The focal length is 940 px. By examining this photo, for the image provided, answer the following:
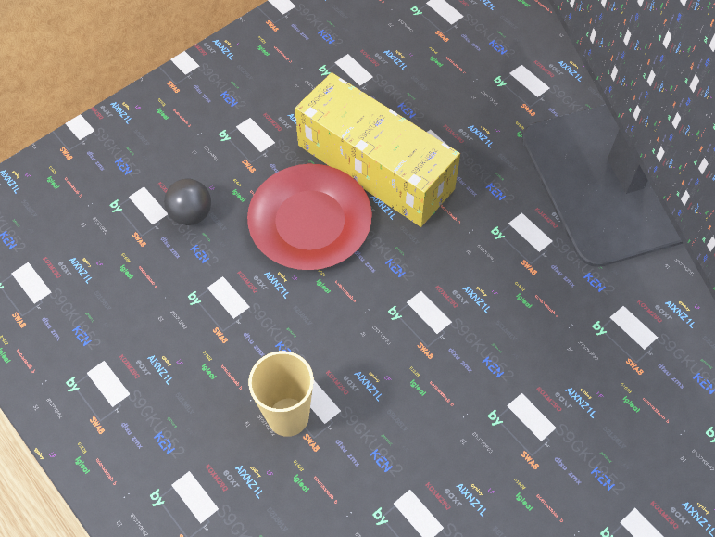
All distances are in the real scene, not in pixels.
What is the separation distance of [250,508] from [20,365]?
317mm

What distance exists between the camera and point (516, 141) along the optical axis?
3.997 feet

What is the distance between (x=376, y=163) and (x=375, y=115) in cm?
6.7

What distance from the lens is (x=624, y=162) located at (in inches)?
45.17

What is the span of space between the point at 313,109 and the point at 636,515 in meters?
0.593

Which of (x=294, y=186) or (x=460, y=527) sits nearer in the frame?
(x=460, y=527)

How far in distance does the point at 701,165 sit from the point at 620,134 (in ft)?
0.636

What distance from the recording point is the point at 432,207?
1148mm

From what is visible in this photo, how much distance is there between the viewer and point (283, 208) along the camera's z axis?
3.825 feet

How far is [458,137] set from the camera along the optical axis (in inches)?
48.09

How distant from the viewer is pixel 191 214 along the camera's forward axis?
3.675ft

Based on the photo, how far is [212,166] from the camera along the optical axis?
1.201 metres

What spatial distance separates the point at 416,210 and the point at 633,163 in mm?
267

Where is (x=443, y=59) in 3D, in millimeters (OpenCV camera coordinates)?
(118, -286, 1284)

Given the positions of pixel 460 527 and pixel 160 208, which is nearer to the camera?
pixel 460 527

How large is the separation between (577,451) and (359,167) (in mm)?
420

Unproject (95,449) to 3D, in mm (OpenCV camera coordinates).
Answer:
(-286, 198, 1023)

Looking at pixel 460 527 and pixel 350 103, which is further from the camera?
pixel 350 103

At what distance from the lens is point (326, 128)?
44.56 inches

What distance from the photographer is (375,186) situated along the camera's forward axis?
3.798 ft

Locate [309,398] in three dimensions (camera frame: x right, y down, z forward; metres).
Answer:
(-0.049, 0.132, 0.954)
